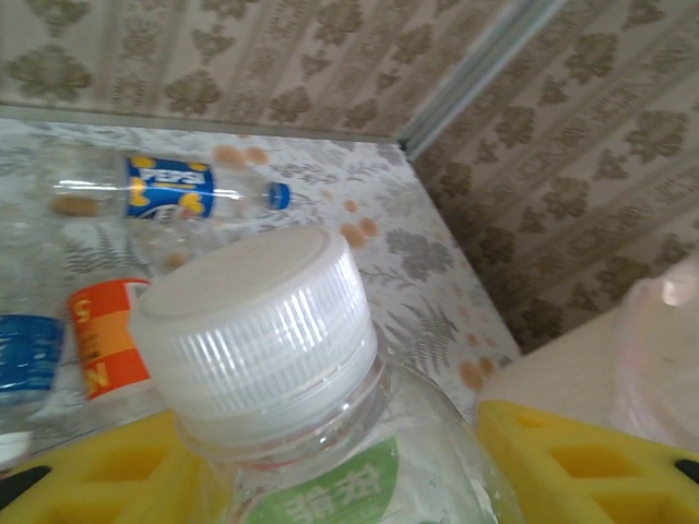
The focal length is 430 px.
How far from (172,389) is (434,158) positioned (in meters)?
0.788

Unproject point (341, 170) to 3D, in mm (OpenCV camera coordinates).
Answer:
(-18, -135, 627)

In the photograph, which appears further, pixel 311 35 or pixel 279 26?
pixel 311 35

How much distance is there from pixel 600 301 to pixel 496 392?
0.246 metres

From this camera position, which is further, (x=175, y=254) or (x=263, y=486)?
(x=175, y=254)

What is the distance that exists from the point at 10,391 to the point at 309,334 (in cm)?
27.2

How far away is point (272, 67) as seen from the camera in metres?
0.524

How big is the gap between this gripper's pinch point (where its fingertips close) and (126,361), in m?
0.248

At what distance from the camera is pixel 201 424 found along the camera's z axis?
6.3 centimetres

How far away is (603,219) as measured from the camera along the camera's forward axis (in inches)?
23.78

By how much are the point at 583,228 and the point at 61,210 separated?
64.8 cm

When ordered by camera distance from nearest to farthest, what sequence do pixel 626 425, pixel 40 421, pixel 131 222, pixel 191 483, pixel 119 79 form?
pixel 191 483 → pixel 40 421 → pixel 626 425 → pixel 131 222 → pixel 119 79

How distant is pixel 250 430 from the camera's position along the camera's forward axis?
0.204 ft

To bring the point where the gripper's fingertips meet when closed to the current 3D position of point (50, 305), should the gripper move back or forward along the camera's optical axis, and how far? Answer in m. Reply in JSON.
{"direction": "forward", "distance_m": 0.235}

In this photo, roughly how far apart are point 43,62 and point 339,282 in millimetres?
477

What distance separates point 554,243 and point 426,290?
0.232 metres

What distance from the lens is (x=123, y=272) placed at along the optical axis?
37.4 centimetres

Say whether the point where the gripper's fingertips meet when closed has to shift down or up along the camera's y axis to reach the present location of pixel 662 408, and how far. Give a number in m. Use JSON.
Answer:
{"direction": "down", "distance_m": 0.079}

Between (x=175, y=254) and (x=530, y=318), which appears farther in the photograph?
(x=530, y=318)

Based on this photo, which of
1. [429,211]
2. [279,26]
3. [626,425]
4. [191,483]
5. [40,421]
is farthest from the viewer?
[429,211]

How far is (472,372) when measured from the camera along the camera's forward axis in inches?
21.96

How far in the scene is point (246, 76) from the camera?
0.519 metres

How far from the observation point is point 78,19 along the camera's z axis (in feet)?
1.234

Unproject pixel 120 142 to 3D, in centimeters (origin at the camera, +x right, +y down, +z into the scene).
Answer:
(-24.3, -12.6, 44.1)

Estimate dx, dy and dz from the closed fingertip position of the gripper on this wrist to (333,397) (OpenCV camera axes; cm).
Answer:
(-0.5, -1.3, -2.8)

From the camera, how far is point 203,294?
6.7cm

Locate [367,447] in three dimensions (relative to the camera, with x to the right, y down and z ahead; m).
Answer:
(0.002, 0.029, 0.067)
